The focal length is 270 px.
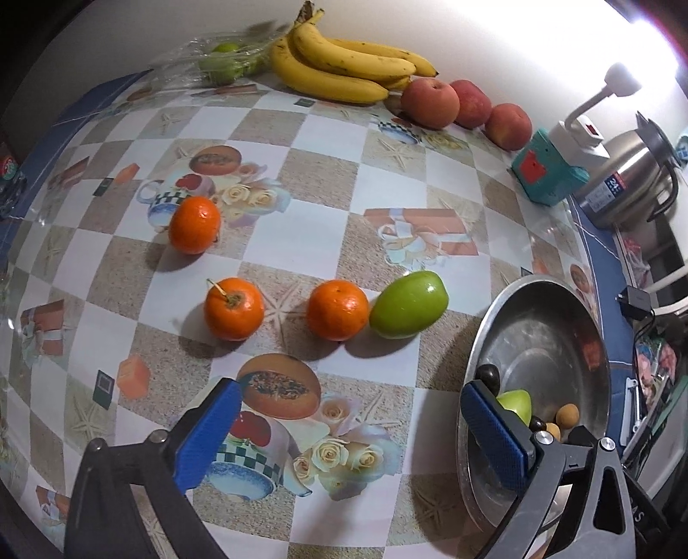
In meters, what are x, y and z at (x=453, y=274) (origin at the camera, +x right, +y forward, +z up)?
(0.086, 0.204, 0.023)

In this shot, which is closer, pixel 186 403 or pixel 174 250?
pixel 186 403

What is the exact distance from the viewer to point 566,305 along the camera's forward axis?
0.201 m

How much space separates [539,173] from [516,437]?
33.6 cm

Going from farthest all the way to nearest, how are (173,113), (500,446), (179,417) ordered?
(173,113) → (179,417) → (500,446)

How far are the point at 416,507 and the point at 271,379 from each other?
0.451ft

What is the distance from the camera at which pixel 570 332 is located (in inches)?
8.22

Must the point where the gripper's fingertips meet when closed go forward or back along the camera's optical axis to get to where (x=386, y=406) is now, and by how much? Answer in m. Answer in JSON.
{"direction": "forward", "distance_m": 0.032}

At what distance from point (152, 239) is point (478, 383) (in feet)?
0.776

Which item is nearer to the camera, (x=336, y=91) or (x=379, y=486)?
(x=379, y=486)

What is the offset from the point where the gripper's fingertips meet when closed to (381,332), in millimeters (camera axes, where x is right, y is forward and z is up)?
(20, 27, 17)

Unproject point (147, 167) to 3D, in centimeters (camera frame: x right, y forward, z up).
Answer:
(-20.1, 18.0, 13.4)

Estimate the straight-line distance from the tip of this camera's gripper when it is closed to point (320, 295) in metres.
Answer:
0.046

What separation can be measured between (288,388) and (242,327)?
48mm

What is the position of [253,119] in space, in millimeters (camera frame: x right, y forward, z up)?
(-102, 219, 196)

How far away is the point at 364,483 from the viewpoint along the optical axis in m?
0.143

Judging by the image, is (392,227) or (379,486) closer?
(379,486)

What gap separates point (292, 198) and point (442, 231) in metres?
0.131

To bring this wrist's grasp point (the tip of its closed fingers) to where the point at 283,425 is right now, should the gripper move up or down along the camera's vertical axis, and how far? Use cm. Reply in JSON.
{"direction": "down", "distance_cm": 4.0}

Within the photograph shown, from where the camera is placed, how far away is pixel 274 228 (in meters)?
0.186

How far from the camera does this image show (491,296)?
207 mm

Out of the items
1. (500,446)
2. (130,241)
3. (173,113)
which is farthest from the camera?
(173,113)

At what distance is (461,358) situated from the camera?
0.184m

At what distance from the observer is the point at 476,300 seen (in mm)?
202

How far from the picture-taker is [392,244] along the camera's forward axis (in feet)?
0.660

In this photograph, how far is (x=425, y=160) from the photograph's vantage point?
24.4cm

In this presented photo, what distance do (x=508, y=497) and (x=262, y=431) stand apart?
21.1cm
